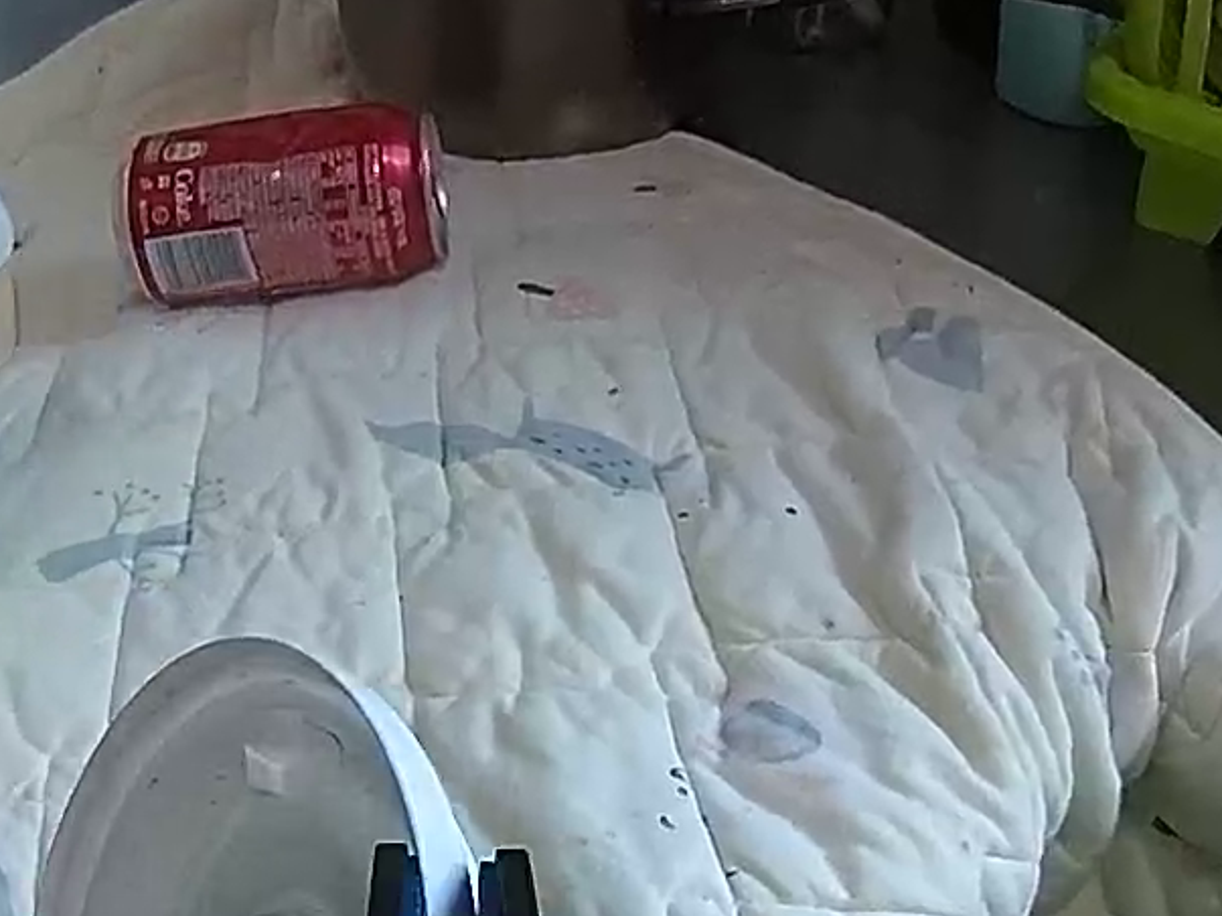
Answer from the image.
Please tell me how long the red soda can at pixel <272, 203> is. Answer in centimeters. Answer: Roughly 11.4 centimeters.
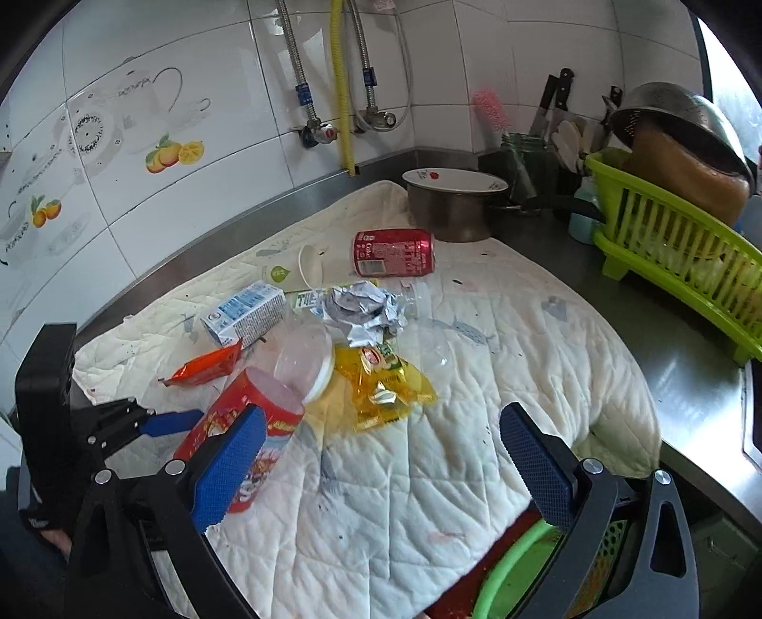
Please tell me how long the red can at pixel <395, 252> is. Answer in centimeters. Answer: Roughly 10.7 centimeters.
